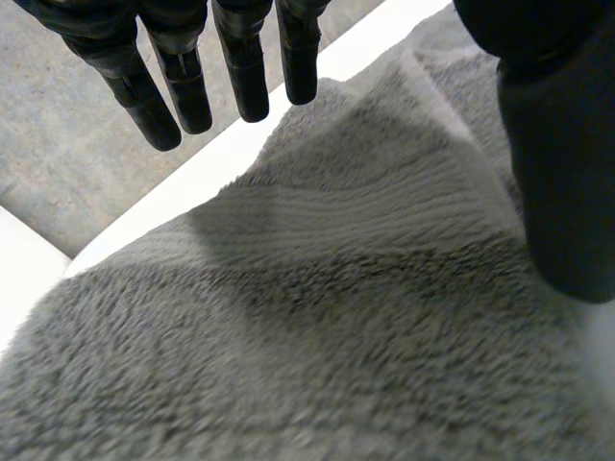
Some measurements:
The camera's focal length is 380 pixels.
extra depth of the spot at pixel (343, 22) over the spot at pixel (39, 263) (centimetres): 8.3
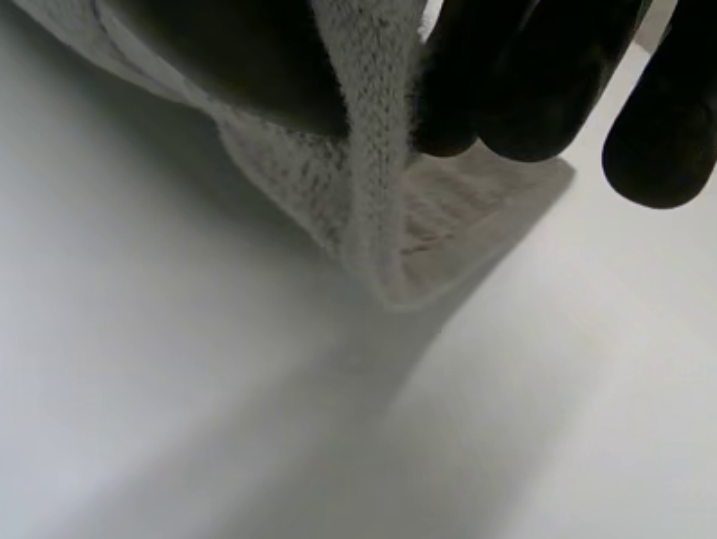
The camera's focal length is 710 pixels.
extra depth of the spot at pixel (694, 512) over the spot at pixel (301, 498) (centimetres): 5.4
